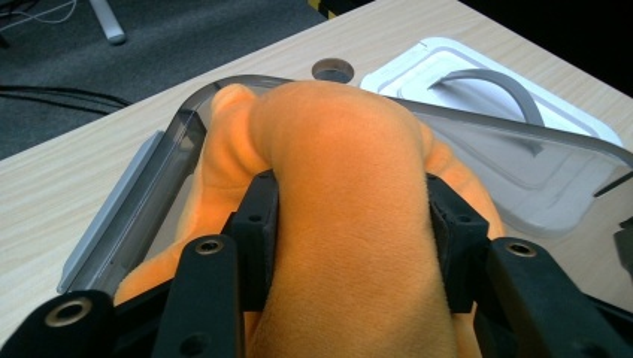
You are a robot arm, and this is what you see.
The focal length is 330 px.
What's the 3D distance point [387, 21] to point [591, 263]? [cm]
35.7 centimetres
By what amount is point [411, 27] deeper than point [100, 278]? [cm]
30.9 centimetres
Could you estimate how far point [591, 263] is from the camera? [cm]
26.3 centimetres
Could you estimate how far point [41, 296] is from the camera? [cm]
23.9 centimetres
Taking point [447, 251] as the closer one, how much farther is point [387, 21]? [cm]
36.1 centimetres
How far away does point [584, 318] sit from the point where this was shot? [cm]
5.3 centimetres
